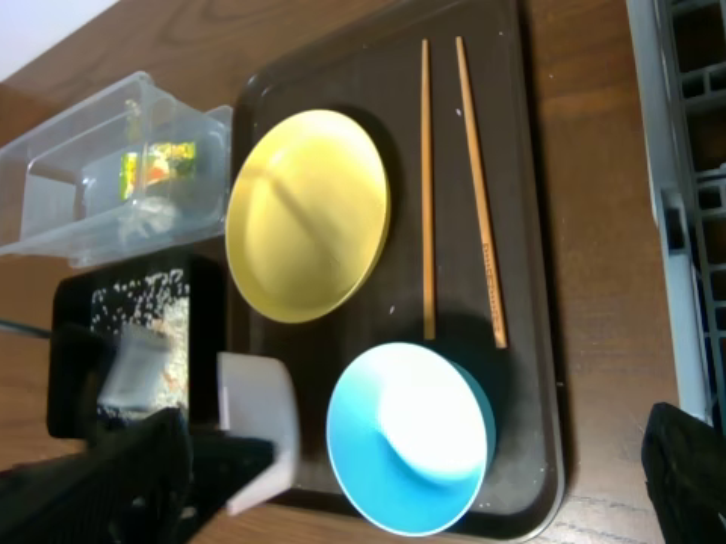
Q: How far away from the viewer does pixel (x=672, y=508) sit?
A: 8.4 cm
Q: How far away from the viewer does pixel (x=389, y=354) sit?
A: 33.3 cm
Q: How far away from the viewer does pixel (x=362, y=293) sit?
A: 40.1 cm
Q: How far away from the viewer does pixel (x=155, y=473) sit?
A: 9.0 cm
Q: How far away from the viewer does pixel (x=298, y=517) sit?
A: 41.4 cm
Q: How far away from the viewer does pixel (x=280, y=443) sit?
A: 34.3 cm
